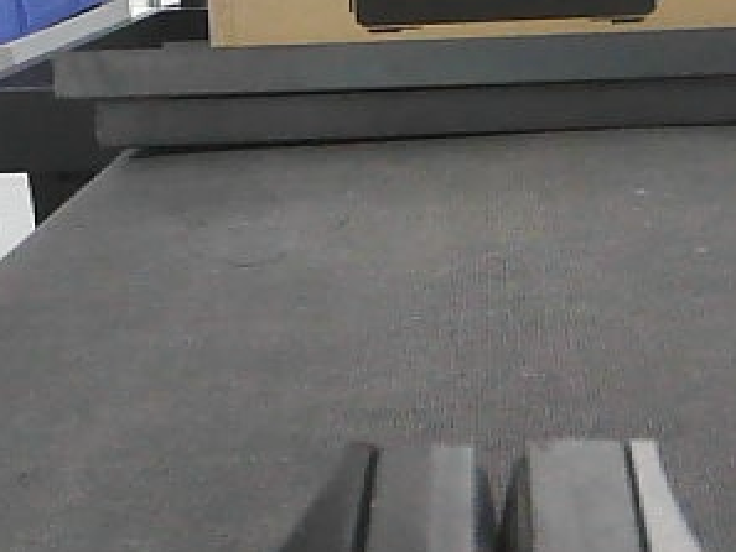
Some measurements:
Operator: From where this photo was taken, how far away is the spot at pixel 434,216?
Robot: 74.7 cm.
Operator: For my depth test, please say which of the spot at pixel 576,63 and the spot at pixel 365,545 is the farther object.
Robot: The spot at pixel 576,63.
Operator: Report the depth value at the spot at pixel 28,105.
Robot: 130.9 cm.
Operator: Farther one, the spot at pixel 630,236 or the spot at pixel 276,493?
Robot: The spot at pixel 630,236.
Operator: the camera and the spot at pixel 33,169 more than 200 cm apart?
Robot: No.
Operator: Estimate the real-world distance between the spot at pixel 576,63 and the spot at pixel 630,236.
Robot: 23.7 cm.
